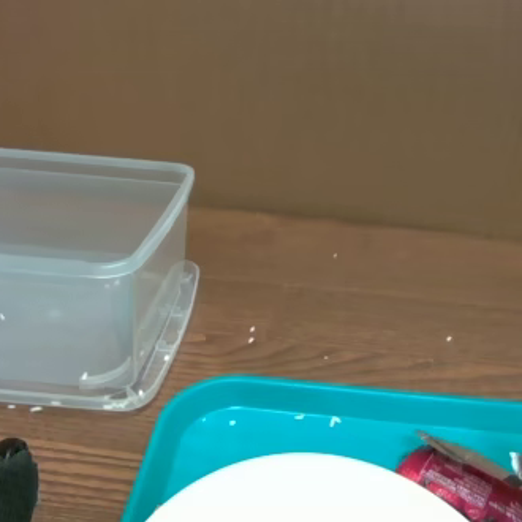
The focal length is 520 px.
claw tip to the red wrapper seen at x=473, y=491 distance - 22.2 cm
required vertical fingertip shift to the white plate seen at x=342, y=516, wrist frame - 14.6 cm down
the white plate seen at x=342, y=516 lateral side relative to the gripper - right
